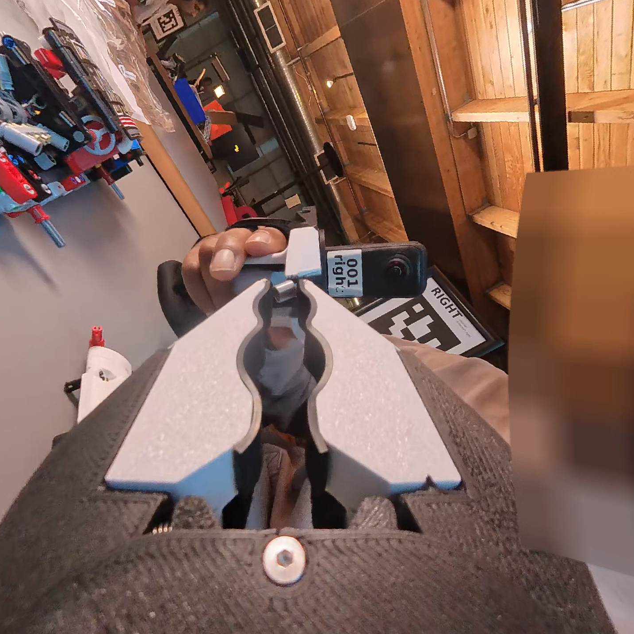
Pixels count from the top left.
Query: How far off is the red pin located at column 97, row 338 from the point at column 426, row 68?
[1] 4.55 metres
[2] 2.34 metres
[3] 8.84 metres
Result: 1
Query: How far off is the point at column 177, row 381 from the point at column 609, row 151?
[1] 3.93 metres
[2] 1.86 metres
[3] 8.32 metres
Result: 1
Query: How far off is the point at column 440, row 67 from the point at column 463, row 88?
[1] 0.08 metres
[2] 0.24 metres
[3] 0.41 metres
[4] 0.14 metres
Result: 3
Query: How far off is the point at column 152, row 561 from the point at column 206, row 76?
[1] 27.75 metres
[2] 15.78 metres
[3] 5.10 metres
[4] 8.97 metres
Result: 3
